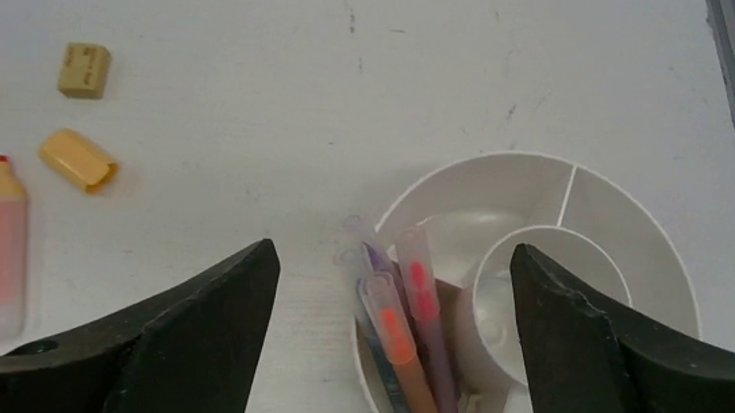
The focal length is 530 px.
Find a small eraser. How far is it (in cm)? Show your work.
Location: (83, 69)
Edge pixels: (78, 97), (90, 43)
Apparent size = sqrt((90 - 78)**2 + (97 - 43)**2) = 55 px
True size ~ 3.5 cm
Distance from the camera = focal length * true size / apparent size = 530 * 3.5 / 55 = 33.7 cm
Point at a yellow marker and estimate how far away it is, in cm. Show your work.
Location: (4, 197)
Edge pixels: (4, 155), (4, 338)
Apparent size = 338 - 155 = 183 px
True size ~ 10.4 cm
Distance from the camera = focal length * true size / apparent size = 530 * 10.4 / 183 = 30.1 cm
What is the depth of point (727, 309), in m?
0.328
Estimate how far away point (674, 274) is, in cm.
23.1
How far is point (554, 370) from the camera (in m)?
0.108
